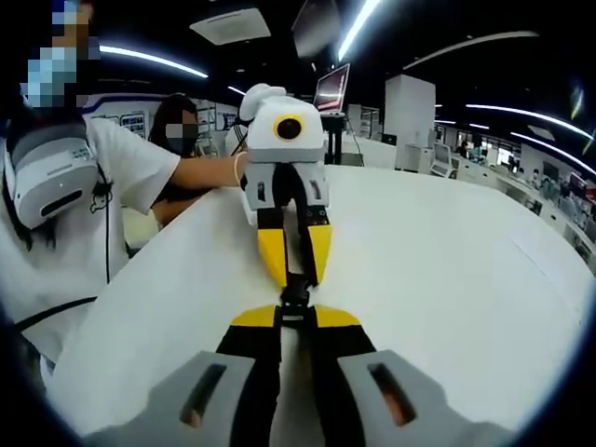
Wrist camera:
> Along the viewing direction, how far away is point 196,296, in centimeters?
14.2 cm
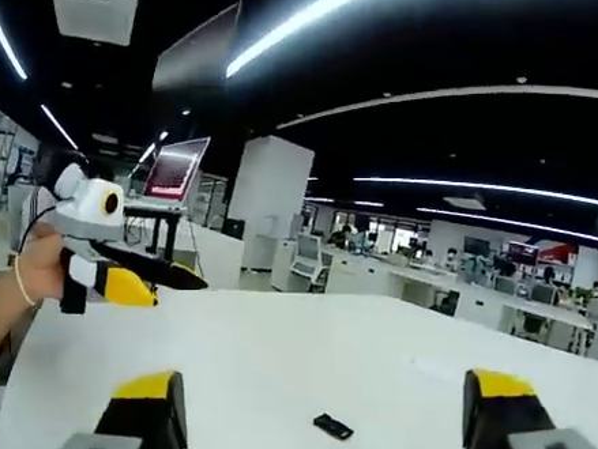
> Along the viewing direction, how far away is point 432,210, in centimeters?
483.4 cm
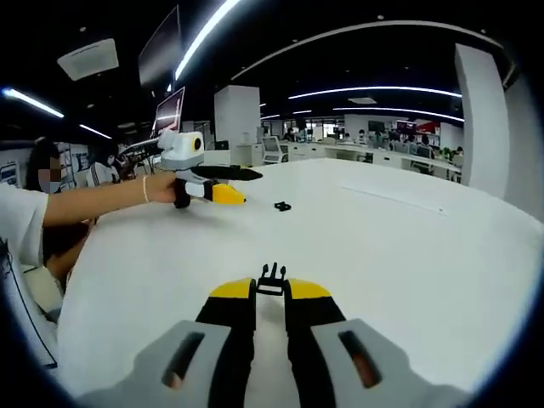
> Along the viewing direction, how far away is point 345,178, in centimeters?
54.8 cm
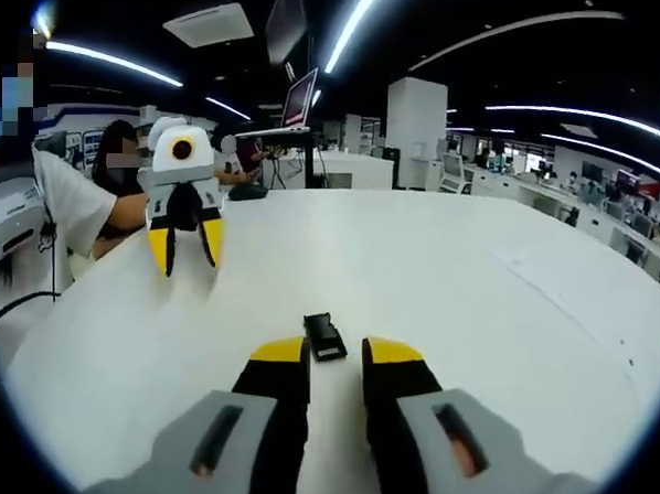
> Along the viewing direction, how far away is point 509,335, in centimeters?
14.4 cm
